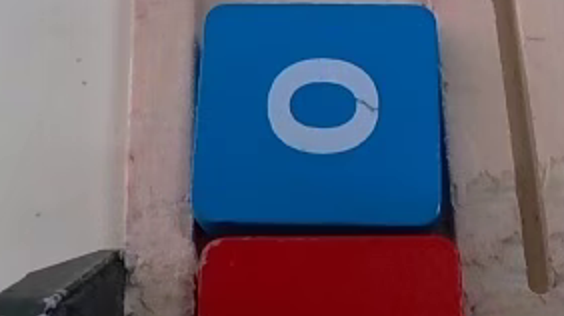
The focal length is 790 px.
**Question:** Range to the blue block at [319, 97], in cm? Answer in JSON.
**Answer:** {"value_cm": 10.5}

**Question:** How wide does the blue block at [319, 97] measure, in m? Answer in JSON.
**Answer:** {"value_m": 0.032}

